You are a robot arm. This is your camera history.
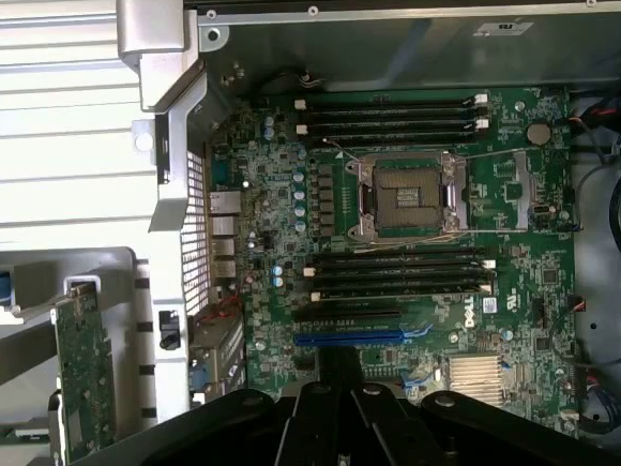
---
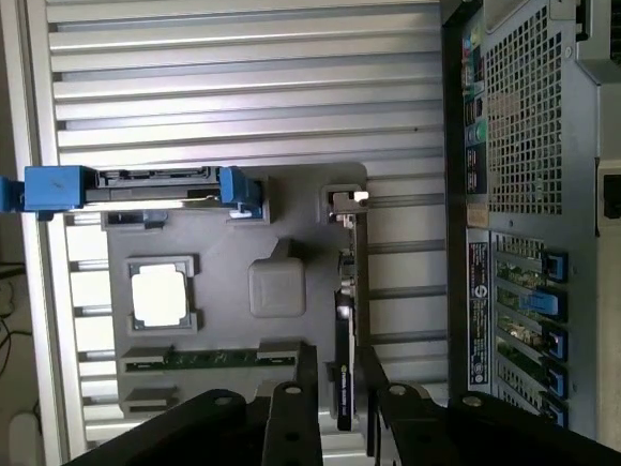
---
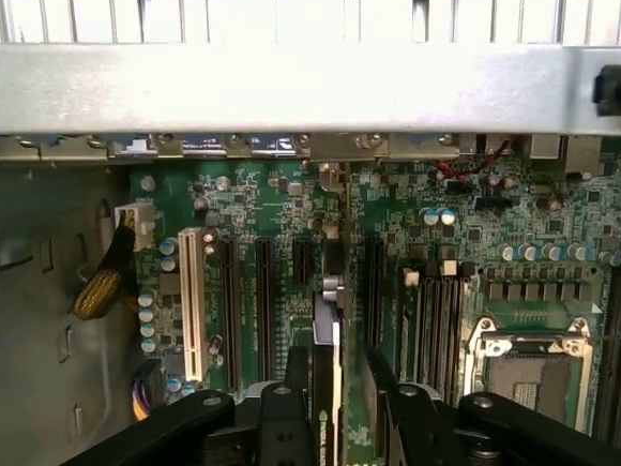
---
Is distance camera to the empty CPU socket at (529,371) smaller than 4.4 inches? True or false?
False
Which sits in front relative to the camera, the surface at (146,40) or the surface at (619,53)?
the surface at (619,53)
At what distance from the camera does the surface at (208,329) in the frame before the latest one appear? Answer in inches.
The surface at (208,329) in the frame before the latest one sits about 13.9 inches away.
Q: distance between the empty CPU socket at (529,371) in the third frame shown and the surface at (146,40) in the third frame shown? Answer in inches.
Approximately 11.6 inches.
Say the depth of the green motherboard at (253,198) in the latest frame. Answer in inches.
Approximately 9.2 inches.
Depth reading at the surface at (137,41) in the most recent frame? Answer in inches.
The depth is 9.3 inches.
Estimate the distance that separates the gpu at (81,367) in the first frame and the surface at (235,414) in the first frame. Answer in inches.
roughly 10.9 inches
